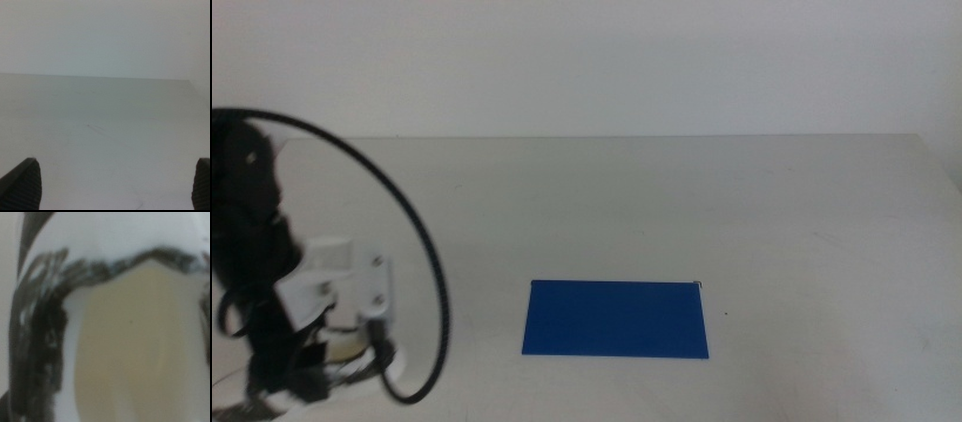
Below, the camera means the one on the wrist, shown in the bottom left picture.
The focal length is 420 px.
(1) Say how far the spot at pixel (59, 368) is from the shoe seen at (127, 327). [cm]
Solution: About 1.5cm.
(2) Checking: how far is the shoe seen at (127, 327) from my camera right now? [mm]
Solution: About 79mm.
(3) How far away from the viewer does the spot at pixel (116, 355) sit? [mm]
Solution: 81mm, roughly.
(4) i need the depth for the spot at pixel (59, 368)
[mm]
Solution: The depth is 75mm.
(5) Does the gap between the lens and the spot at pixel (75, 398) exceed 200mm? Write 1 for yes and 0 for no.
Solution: 0
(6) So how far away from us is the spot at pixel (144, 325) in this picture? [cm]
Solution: About 7.9cm.
